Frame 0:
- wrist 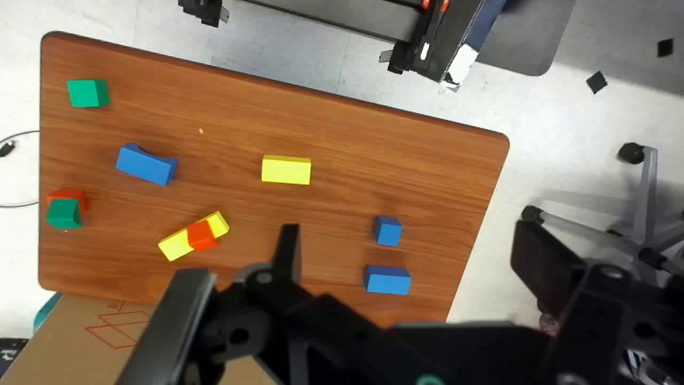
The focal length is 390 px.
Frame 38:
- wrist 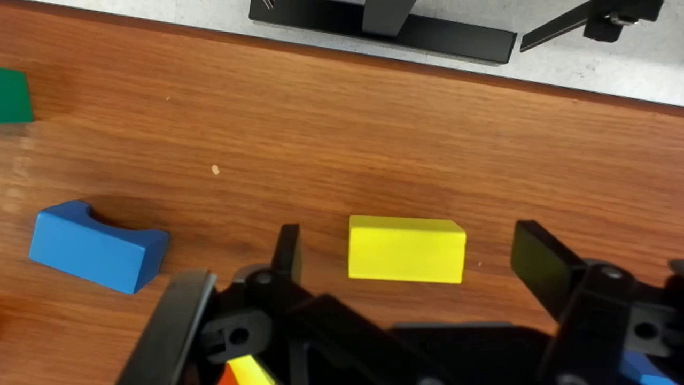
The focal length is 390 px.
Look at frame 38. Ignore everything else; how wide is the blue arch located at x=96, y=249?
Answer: roughly 34 millimetres
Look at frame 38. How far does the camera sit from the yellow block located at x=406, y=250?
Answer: roughly 170 millimetres
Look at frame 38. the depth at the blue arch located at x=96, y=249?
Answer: roughly 217 millimetres
